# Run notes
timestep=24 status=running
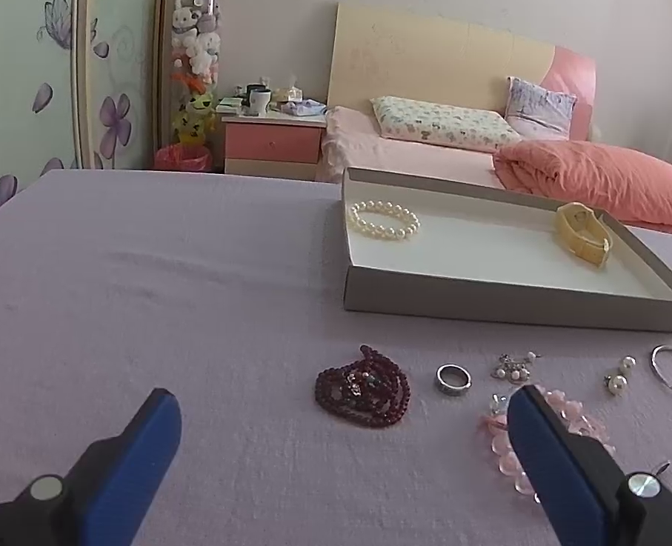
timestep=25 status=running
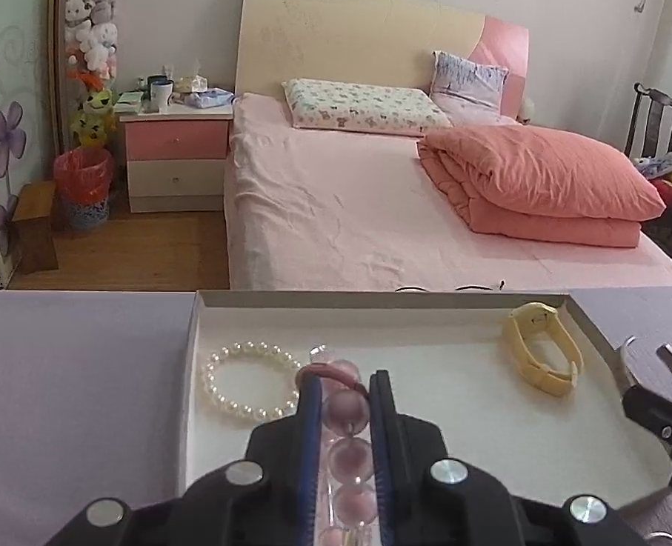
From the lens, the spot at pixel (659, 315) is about 0.44 m away.
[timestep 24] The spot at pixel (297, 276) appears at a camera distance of 0.34 m.
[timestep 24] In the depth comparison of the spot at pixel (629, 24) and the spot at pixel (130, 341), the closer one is the spot at pixel (130, 341).
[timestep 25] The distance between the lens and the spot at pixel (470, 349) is 0.35 m.
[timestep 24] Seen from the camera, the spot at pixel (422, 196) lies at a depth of 0.48 m.
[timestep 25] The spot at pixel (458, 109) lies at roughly 1.95 m from the camera.
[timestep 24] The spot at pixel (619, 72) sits 2.15 m from the camera.
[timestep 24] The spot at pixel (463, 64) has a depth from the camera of 2.08 m.
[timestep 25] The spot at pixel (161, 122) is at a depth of 1.66 m.
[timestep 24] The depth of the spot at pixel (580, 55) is 2.06 m.
